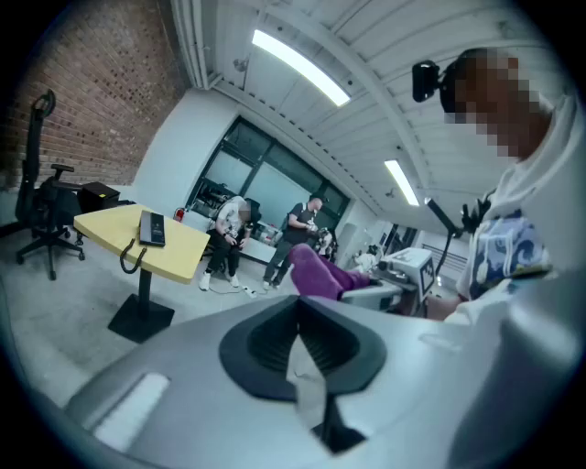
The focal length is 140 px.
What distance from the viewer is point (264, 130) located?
2.47 meters

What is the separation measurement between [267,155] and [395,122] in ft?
7.68

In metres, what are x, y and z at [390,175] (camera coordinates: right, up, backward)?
(1.821, 1.022, -2.181)

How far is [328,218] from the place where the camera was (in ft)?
11.70

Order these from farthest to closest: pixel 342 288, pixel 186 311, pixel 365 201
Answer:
pixel 365 201, pixel 186 311, pixel 342 288

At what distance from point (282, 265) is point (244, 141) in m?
2.54

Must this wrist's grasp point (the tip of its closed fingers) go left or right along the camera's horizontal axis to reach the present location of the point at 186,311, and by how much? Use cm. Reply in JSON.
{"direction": "left", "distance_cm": 92.8}

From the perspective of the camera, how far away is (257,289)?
1.86 metres

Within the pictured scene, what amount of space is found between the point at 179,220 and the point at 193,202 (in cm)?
53.1

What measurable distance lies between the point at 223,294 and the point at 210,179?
2.07 meters

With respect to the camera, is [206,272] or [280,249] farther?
[280,249]

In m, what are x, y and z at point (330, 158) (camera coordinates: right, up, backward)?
(0.807, 1.566, -2.798)

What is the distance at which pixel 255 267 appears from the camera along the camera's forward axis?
2576mm

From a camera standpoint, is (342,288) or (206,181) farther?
(206,181)

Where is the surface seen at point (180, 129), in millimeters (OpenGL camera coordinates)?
(-1924, 1713, -1641)

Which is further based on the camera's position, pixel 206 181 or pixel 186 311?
pixel 206 181

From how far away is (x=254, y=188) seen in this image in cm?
272.1

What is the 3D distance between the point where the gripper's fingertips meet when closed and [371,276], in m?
0.17

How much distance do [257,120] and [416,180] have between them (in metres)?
3.12

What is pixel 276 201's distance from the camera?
9.743 feet

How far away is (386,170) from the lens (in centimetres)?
213.7

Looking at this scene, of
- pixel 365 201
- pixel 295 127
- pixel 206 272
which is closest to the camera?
pixel 206 272

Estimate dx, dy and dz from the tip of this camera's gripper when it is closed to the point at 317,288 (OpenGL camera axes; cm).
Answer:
(2.1, -1.7, -4.8)

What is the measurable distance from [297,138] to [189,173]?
6.835ft

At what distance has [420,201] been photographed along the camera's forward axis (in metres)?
1.97

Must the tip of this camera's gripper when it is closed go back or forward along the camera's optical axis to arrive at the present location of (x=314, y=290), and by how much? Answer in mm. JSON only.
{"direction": "forward", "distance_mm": 48}

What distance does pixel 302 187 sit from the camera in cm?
315.5
